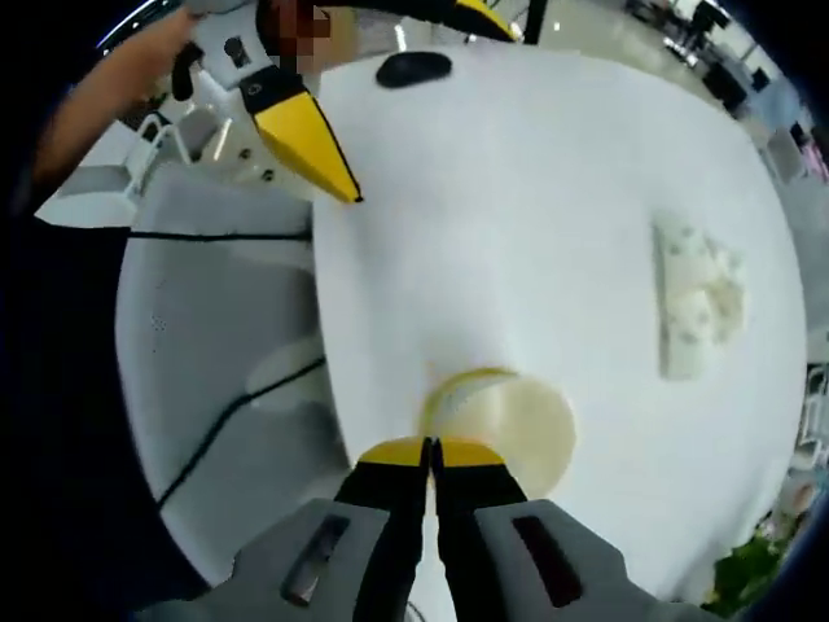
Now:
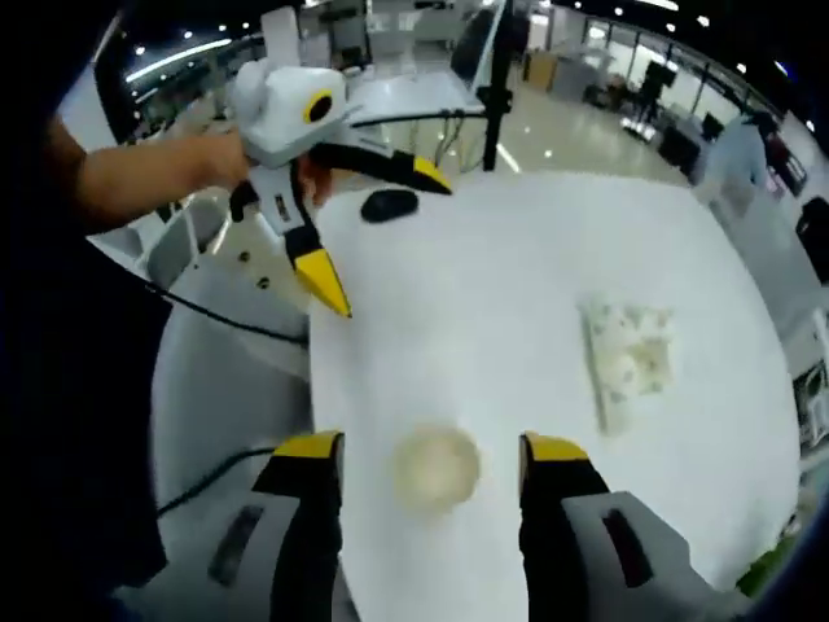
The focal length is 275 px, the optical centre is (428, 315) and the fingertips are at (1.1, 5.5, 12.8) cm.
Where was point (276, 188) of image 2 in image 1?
[230, 32]
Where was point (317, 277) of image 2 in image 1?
[296, 141]
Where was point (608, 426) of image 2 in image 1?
[670, 368]
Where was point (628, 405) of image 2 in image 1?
[700, 351]
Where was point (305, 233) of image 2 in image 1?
[270, 75]
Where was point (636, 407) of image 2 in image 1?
[710, 354]
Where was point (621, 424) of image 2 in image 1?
[689, 369]
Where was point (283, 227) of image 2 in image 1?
[235, 76]
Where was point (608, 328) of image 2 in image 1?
[687, 252]
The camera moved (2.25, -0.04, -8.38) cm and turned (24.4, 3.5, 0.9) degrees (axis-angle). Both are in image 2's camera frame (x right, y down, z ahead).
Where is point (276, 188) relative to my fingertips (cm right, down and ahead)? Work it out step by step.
Match in image 1: (230, 32)
Lens distortion: too large to triangulate
Estimated depth ≈ 15.1 cm
Right of the camera ≈ -10.3 cm
Down from the camera ≈ -8.6 cm
Offset = (right, down, depth) - fingertips = (-10.3, -8.6, 15.1) - (1.1, 5.5, 12.8) = (-11.4, -14.1, 2.3) cm
Between the fingers? no
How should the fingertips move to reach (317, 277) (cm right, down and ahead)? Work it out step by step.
Match in image 1: (296, 141)
Lens distortion: too large to triangulate
Estimated depth ≈ 15.9 cm
Right of the camera ≈ -6.8 cm
Down from the camera ≈ -2.3 cm
Offset = (right, down, depth) - fingertips = (-6.8, -2.3, 15.9) - (1.1, 5.5, 12.8) = (-7.9, -7.8, 3.1) cm
Between the fingers? no
